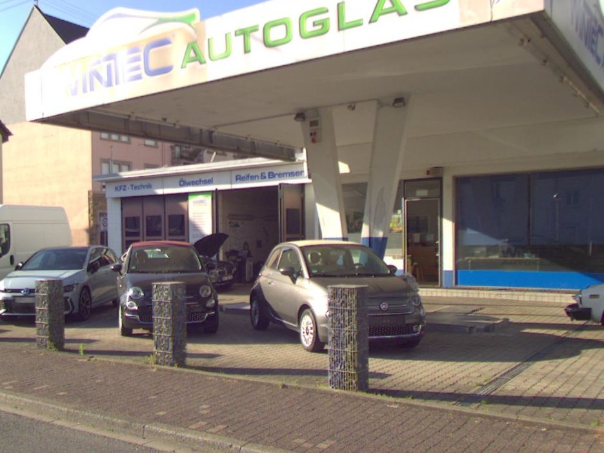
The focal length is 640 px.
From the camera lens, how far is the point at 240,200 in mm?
24039

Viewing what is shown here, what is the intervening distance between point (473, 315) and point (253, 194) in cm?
1284

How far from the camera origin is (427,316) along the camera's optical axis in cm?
893

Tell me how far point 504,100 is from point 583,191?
438cm

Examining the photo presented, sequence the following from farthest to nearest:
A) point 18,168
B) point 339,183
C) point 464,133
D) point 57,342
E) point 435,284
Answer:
point 18,168 > point 435,284 > point 464,133 > point 339,183 > point 57,342

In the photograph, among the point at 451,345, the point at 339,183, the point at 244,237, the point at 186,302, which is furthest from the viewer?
the point at 244,237

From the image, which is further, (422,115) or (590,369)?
(422,115)

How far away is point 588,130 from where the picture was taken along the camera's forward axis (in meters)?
15.5

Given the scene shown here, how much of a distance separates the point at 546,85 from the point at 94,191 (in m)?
32.4

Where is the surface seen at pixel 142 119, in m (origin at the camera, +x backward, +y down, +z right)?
(-12.47, -2.08, -3.16)

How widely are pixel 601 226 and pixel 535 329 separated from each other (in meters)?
5.84

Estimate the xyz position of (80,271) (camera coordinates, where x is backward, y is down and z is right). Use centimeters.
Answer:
(-1224, 87, -438)

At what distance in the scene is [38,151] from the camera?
41808 millimetres

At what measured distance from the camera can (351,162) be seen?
1810 centimetres

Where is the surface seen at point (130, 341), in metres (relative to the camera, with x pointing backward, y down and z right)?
(-9.68, 1.74, -2.66)

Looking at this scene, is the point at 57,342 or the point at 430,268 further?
the point at 430,268

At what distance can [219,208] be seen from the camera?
22.2 m

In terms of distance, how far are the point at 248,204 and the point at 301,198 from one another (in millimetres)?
4594

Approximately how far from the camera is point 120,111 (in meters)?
11.7

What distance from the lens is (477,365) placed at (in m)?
7.93

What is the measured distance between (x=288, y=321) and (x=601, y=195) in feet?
30.9

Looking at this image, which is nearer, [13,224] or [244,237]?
[13,224]

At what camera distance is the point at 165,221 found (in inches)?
910
